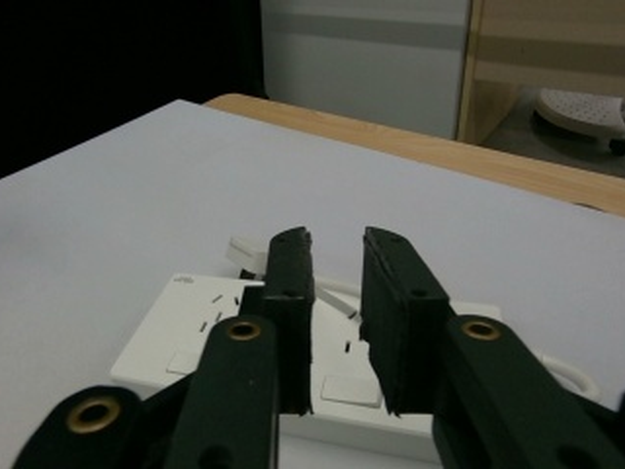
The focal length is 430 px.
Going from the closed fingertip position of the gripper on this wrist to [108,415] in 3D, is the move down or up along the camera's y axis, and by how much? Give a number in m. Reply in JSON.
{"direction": "down", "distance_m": 0.018}

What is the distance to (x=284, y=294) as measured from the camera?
0.256 feet

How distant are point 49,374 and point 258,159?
11.36 inches

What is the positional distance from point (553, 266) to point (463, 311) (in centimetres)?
10.4

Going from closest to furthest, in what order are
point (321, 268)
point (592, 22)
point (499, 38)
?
point (321, 268) → point (592, 22) → point (499, 38)

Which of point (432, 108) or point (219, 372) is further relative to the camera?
point (432, 108)

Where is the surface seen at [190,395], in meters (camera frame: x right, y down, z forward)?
(-0.016, 0.022, 0.056)

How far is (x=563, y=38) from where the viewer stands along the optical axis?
48.54 inches

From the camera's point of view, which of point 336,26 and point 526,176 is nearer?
point 526,176

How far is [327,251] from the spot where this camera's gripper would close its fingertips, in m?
0.224

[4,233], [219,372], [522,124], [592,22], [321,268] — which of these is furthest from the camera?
[522,124]

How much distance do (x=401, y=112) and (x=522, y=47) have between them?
0.424 metres

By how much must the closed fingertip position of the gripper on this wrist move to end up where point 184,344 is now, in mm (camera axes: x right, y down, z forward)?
(-79, 58, 131)

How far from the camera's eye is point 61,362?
27.0 cm

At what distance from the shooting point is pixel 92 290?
323 millimetres

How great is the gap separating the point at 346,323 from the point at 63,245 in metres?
0.277

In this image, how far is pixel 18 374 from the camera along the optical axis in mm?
265

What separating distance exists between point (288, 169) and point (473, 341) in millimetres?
389

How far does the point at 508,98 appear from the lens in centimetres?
180.4

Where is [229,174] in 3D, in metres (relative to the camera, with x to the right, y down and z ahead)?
(-0.088, -0.063, 0.445)

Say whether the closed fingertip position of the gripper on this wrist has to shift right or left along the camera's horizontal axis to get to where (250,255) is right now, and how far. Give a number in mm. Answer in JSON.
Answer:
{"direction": "left", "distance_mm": 46}

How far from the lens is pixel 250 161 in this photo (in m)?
0.464

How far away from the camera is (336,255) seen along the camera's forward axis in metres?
0.331

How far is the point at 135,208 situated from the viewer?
411mm

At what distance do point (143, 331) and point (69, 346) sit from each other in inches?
2.70

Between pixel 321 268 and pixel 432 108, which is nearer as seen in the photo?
pixel 321 268

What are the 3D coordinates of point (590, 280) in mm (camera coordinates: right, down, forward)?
(187, 31, 291)
